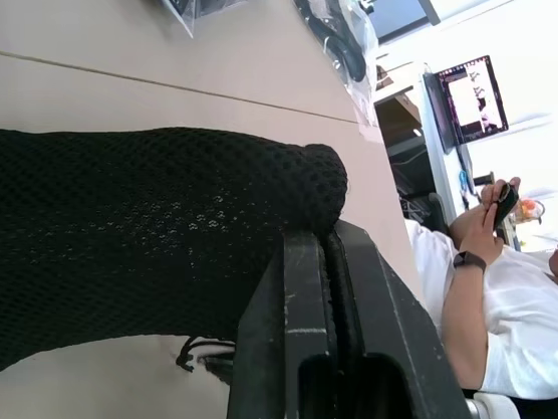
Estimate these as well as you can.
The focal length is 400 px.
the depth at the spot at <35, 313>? Close to 12.9 centimetres.
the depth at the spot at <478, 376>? Close to 77.0 centimetres.
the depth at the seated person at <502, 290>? Close to 87.1 centimetres.
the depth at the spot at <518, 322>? Close to 81.5 centimetres.
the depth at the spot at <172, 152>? Close to 11.4 centimetres.
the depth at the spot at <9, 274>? Close to 12.3 centimetres.
